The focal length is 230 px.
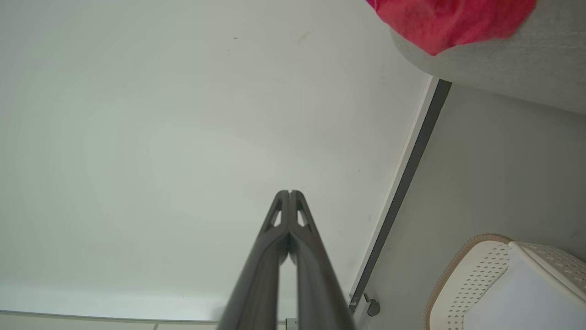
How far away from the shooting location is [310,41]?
534 millimetres

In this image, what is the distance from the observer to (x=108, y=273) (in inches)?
35.52

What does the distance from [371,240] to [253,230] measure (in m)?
0.463

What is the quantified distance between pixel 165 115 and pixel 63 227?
0.604m

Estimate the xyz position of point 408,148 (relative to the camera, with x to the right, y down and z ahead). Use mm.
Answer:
(359, -106, 687)

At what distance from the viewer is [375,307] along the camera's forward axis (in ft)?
2.993

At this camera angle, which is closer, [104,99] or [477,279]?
[477,279]

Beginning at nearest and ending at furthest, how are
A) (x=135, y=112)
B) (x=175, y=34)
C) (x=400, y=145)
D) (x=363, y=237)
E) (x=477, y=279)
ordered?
(x=477, y=279)
(x=175, y=34)
(x=135, y=112)
(x=400, y=145)
(x=363, y=237)

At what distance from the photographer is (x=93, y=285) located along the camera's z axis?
36.85 inches

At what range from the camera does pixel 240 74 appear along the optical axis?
56.2cm

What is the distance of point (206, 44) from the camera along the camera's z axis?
0.523 meters

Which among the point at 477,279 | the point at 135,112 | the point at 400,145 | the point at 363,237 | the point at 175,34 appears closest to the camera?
the point at 477,279

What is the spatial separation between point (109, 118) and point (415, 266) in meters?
1.012

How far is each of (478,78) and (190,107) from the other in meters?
0.602

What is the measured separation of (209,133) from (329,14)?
42.3cm

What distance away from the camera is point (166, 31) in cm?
50.3

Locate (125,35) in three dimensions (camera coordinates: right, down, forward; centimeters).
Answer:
(-38.6, -33.9, 50.0)

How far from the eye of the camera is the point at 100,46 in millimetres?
506

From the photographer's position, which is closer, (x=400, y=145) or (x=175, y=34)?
(x=175, y=34)

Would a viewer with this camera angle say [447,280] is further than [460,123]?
No

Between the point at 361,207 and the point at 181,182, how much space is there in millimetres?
616

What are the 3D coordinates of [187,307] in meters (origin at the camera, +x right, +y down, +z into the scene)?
(-0.500, 0.599, 1.058)

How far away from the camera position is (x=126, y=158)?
2.150 ft
